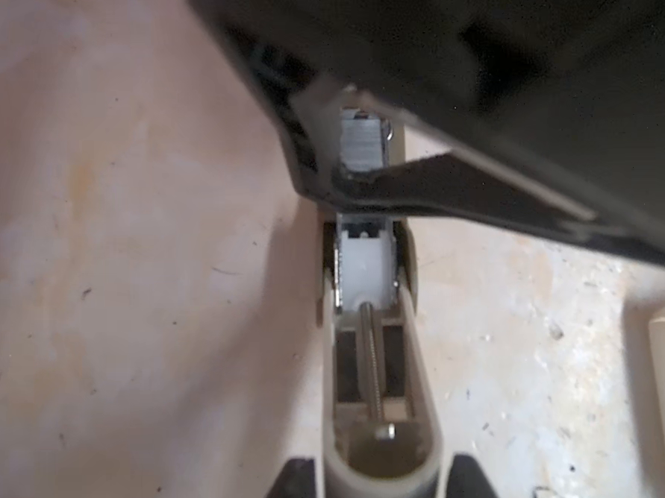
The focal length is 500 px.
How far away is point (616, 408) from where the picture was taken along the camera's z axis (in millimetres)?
157

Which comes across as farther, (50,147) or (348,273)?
(50,147)

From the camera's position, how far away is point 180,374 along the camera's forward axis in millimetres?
158

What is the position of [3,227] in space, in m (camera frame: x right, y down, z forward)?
(-0.096, -0.007, 0.160)

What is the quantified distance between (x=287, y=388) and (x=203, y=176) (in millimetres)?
66

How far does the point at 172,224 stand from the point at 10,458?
75mm

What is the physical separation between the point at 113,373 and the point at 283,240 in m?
0.061

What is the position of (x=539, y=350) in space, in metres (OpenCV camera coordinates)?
(0.066, 0.030, 0.158)

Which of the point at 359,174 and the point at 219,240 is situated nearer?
the point at 359,174

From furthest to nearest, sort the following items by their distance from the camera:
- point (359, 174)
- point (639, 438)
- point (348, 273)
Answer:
point (639, 438), point (348, 273), point (359, 174)

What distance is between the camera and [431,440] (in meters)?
0.090

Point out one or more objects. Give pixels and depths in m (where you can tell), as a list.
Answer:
- white pusher (362,267): 0.136 m
- staples (362,138)

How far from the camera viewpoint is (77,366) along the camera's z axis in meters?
0.159

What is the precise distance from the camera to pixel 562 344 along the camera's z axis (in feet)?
0.517

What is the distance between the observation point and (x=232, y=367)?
0.158m

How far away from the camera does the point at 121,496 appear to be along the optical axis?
157mm

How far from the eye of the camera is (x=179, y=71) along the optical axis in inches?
6.32

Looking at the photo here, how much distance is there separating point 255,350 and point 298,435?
0.087 ft
